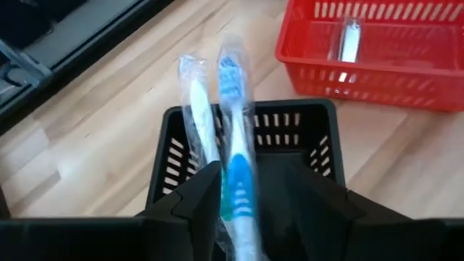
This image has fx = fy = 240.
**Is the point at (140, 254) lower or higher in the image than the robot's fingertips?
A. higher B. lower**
B.

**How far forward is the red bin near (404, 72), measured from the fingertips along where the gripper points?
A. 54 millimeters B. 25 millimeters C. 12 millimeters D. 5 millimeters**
A.

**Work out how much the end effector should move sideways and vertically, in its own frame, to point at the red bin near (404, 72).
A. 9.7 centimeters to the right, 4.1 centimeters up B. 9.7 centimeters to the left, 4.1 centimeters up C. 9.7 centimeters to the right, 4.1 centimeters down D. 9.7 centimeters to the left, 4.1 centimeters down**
A.

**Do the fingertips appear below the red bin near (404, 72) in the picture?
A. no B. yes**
B.

